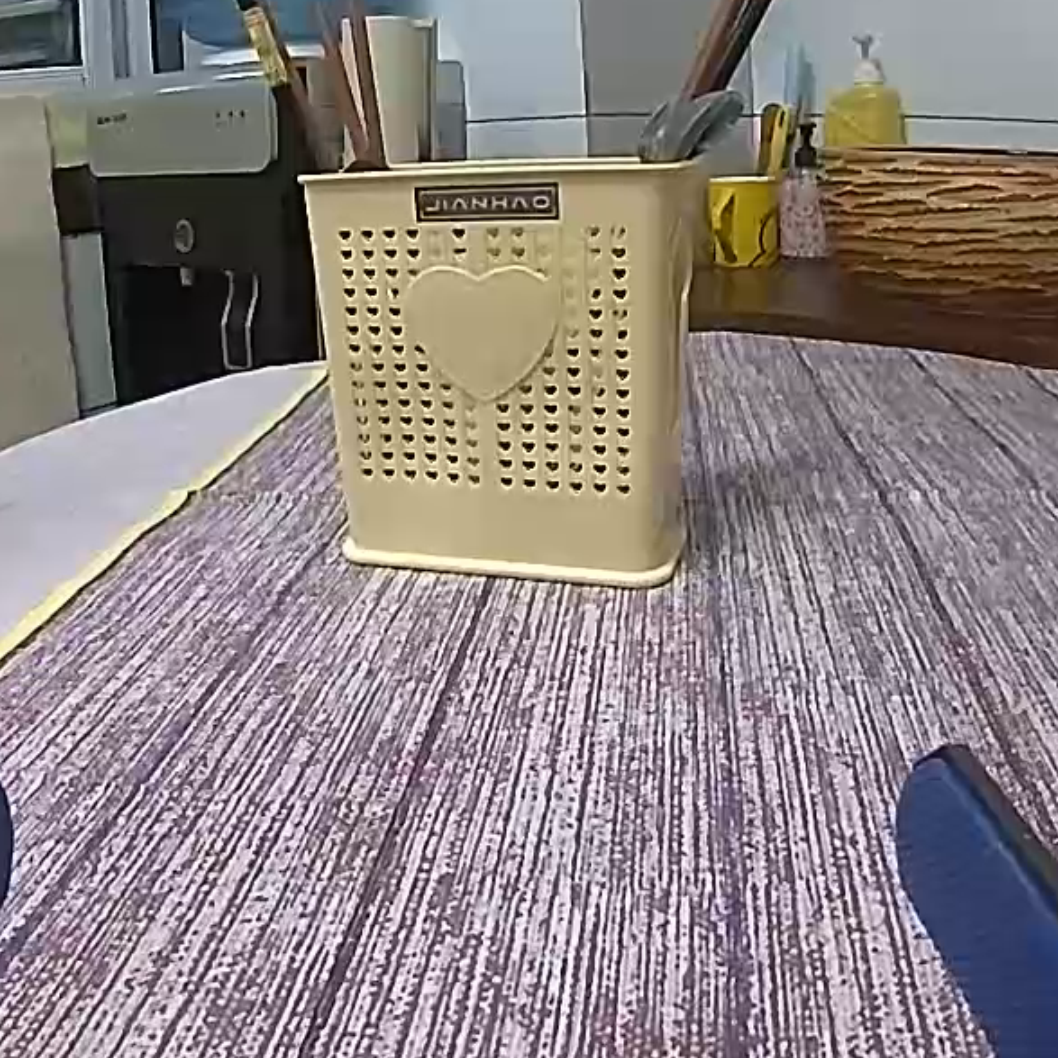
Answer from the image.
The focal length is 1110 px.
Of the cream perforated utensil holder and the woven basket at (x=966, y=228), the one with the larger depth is the woven basket.
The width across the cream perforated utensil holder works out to 5.3 in.
